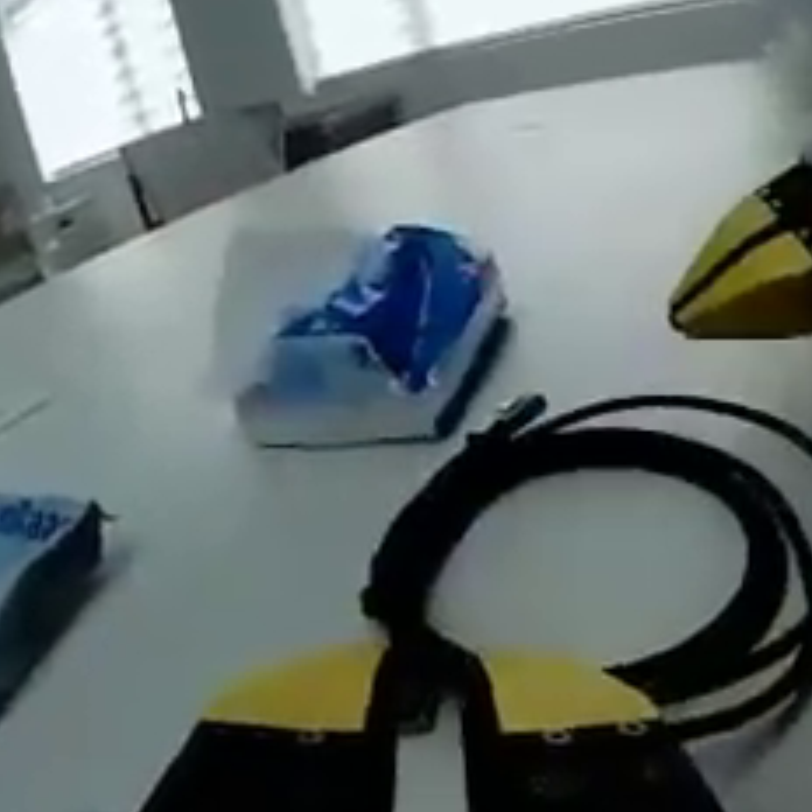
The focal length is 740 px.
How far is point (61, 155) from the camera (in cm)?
409.5
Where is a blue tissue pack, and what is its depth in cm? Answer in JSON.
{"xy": [379, 362], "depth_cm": 30.2}
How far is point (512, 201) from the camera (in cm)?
67.1
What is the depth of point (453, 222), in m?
0.650
